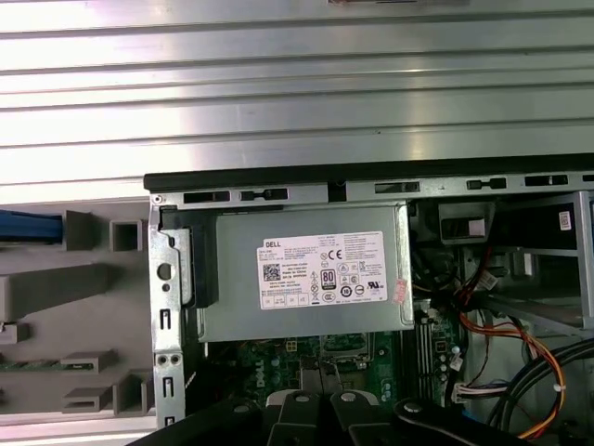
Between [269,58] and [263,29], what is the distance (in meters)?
0.032

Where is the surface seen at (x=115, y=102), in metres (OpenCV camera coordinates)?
(-0.190, -0.130, 0.382)

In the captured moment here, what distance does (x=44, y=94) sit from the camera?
38.0 cm

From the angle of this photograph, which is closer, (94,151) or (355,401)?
(355,401)

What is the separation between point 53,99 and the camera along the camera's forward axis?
0.380 m

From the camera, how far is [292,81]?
15.20 inches

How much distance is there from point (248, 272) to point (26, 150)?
0.317 m

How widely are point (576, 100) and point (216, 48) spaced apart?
1.279 ft

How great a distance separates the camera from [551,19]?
392 millimetres

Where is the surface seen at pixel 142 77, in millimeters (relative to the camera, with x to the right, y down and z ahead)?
(-163, -157, 383)

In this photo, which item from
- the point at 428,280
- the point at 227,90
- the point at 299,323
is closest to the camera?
the point at 299,323

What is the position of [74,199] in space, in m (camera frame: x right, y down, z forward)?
(-0.231, -0.029, 0.378)

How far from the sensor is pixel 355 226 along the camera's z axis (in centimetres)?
22.3

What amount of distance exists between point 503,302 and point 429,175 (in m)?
0.174

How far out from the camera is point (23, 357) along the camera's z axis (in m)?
0.364

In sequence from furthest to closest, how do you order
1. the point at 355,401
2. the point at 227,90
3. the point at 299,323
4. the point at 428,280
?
the point at 227,90 → the point at 428,280 → the point at 299,323 → the point at 355,401

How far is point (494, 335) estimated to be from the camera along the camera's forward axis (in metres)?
0.354

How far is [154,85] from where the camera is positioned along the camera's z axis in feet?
1.256

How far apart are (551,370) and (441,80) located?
0.960ft

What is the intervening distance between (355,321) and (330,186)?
0.271 feet

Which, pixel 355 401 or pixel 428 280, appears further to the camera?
pixel 428 280

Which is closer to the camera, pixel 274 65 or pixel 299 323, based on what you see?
pixel 299 323

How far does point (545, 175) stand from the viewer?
218 millimetres
